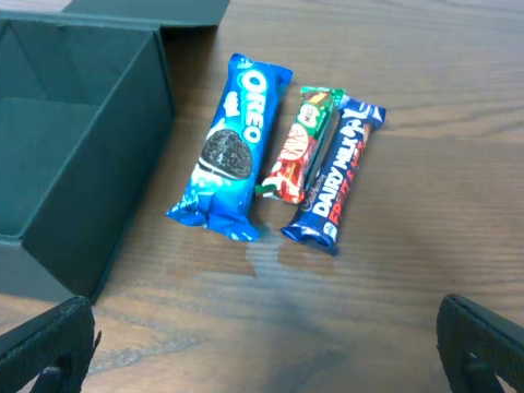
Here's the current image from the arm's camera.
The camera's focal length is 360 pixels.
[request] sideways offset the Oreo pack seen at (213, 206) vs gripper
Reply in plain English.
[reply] Taken left-right from the claw, the Oreo pack seen at (213, 206) is located 3cm left.
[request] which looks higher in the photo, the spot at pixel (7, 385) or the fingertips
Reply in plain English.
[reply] The fingertips are higher in the photo.
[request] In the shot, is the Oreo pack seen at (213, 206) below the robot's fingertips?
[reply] No.
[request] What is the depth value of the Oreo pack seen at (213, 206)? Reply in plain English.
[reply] The camera sees the Oreo pack seen at (213, 206) at a depth of 21cm.
